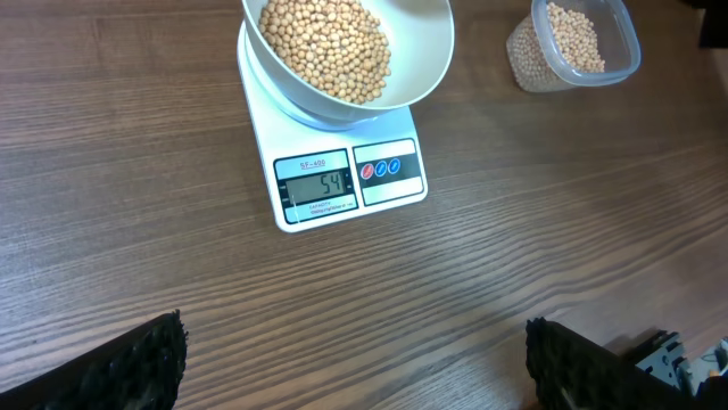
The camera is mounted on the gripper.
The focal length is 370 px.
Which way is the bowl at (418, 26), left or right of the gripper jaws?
I'd say right.

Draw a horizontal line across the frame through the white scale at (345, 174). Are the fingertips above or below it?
The fingertips appear below the white scale at (345, 174) in the frame.

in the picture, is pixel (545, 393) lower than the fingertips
Yes.

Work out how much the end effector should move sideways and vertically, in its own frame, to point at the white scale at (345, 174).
It's 1.8 centimetres left and 4.8 centimetres down in the gripper's frame.

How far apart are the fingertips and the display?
It measures 23.0 centimetres.

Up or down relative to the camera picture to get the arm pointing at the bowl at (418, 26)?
Up.

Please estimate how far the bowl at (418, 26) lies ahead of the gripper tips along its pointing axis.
Still 28.7 centimetres.

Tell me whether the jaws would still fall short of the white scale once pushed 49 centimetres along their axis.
No

